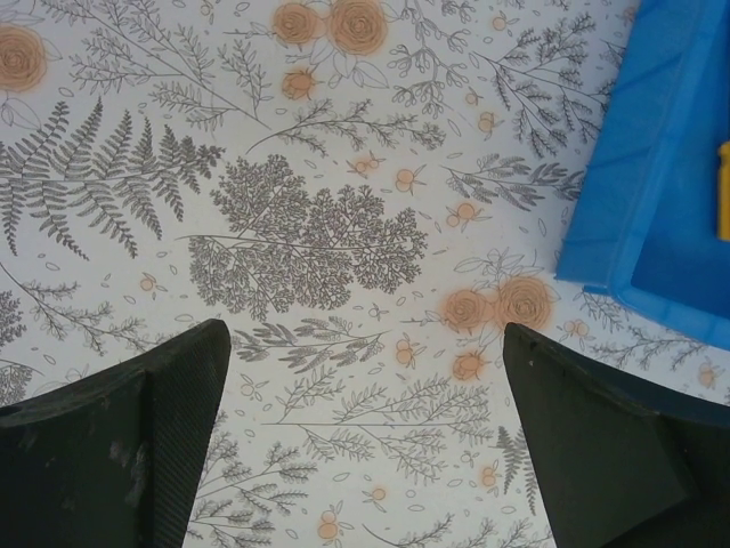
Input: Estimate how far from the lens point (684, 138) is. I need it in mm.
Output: Approximately 313 mm.
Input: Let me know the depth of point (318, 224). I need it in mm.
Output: Its depth is about 297 mm.
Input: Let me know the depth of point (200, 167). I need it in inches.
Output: Roughly 11.4 in.
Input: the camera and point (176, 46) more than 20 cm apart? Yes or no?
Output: Yes.
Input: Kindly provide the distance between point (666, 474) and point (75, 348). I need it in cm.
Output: It's about 31.8 cm.
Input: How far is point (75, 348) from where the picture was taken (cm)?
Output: I'd say 28.6 cm.
